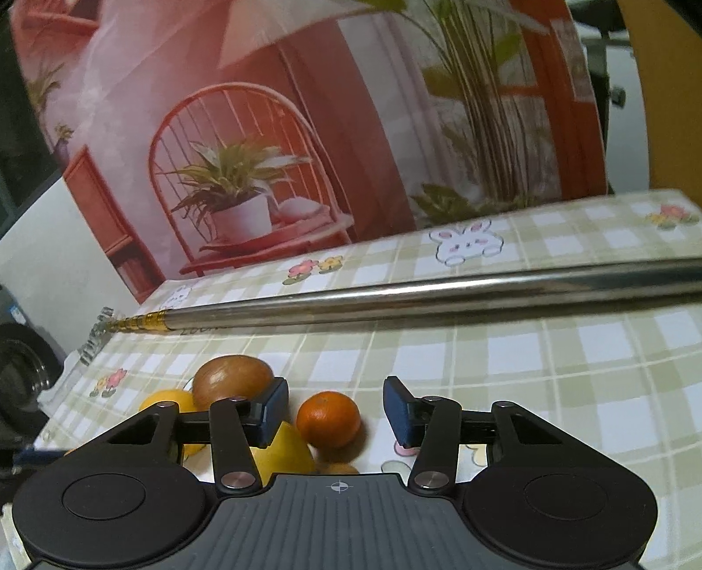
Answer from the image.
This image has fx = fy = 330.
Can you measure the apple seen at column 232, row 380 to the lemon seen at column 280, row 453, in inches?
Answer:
Approx. 2.5 inches
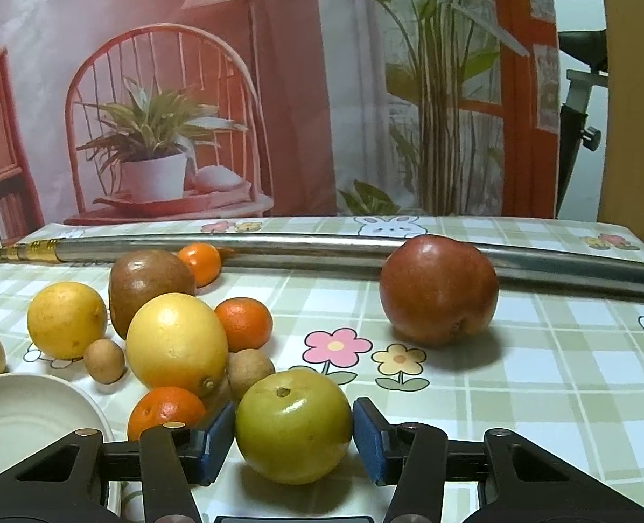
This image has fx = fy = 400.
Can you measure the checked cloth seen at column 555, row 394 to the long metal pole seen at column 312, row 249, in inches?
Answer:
Approx. 8.4 inches
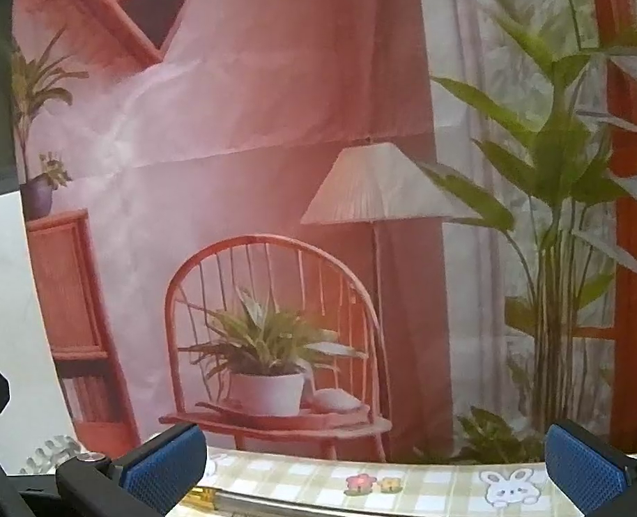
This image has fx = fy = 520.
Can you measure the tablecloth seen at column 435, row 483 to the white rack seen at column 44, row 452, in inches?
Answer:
Approx. 27.5 inches
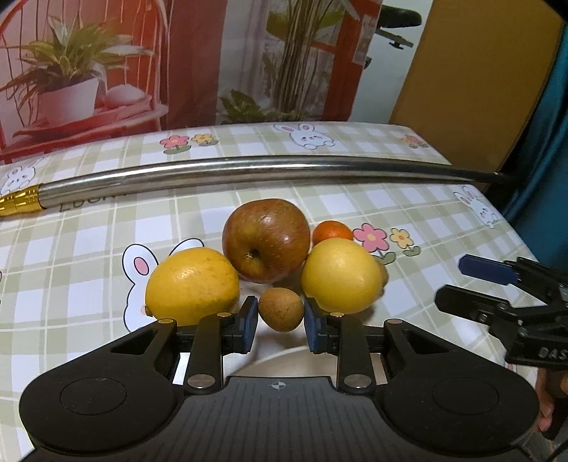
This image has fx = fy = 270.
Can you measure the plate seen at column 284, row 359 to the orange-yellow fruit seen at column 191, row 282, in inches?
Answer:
Approx. 2.9 inches
